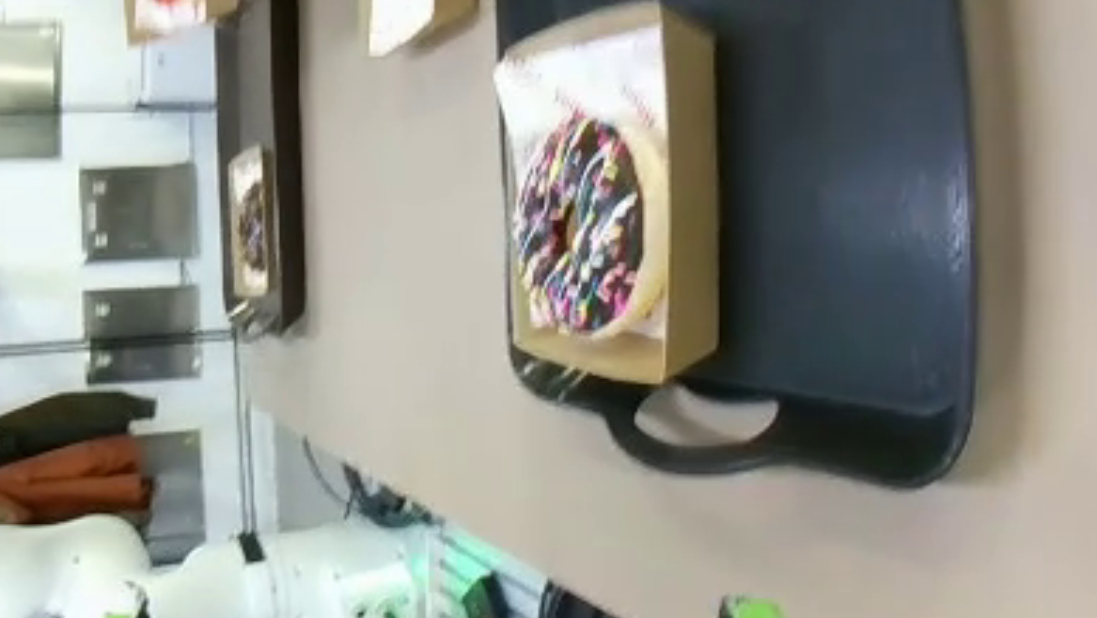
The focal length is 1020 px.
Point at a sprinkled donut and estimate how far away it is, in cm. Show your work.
Pixel: (590, 221)
Endpoints: (585, 334), (594, 120)
Span in pixels = sqrt((594 - 585)^2 + (334 - 120)^2) = 214 px
Real span ≈ 9.0 cm
Depth = focal length * real span / span in pixels = 1020 * 9.0 / 214 = 42.9 cm
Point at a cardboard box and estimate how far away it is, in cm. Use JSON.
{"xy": [633, 356], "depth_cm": 40.7}
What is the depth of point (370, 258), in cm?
80.6
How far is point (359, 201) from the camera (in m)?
0.817
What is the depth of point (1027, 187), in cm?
26.4
